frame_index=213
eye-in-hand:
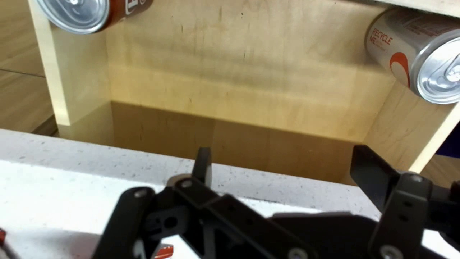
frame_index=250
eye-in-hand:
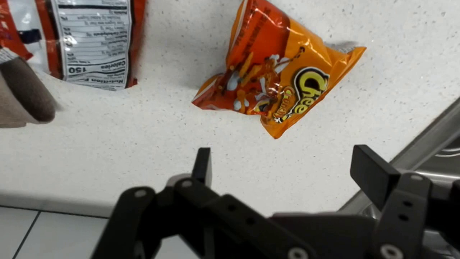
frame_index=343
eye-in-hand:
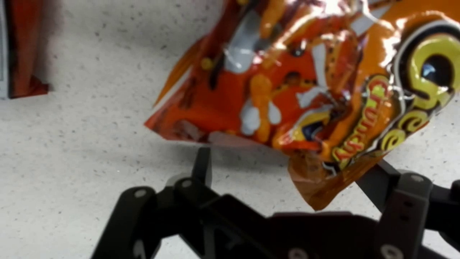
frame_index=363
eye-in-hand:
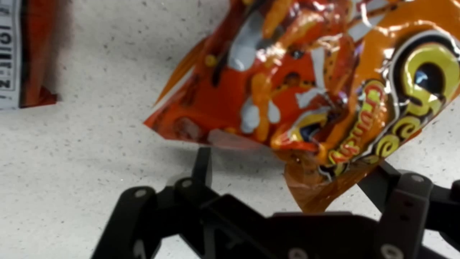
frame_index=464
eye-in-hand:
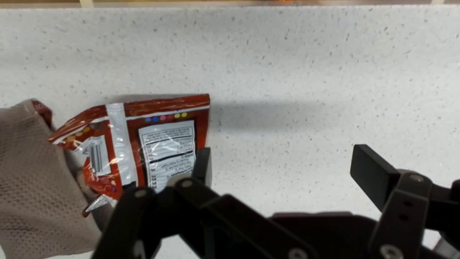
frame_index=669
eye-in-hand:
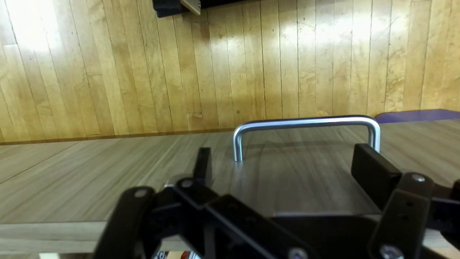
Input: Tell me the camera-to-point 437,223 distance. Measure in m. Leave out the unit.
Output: 0.115
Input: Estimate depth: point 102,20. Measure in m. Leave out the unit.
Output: 0.893
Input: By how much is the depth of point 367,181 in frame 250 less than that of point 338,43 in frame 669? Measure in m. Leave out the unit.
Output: 0.711
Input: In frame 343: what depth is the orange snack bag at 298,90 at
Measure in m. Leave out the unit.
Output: 0.084
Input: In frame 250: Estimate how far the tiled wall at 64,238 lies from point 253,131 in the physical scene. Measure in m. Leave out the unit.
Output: 0.513
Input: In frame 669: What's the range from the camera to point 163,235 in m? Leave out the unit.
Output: 0.117
